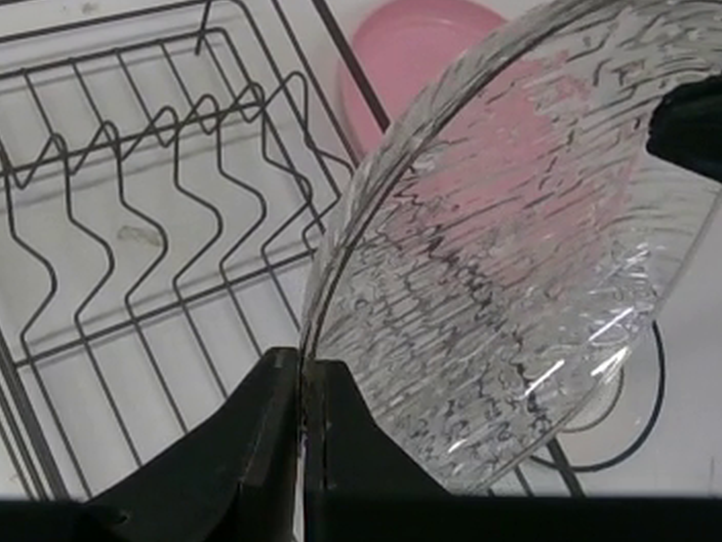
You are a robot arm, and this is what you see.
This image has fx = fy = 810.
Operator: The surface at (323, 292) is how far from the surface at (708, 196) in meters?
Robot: 0.150 meters.
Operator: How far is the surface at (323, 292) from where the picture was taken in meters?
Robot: 0.131 meters.
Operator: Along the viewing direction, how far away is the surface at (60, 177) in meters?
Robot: 0.493 meters.
